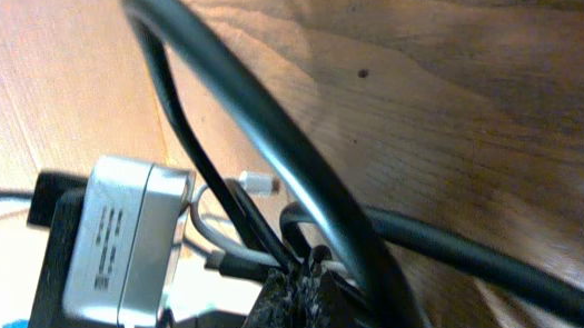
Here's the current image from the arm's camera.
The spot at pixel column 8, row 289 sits 684 mm from the camera.
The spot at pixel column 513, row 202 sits 86 mm from the camera.
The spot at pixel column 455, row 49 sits 90 mm from the camera.
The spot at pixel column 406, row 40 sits 103 mm from the camera.
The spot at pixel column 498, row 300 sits 96 mm from the camera.
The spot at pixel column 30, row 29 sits 575 mm from the camera.
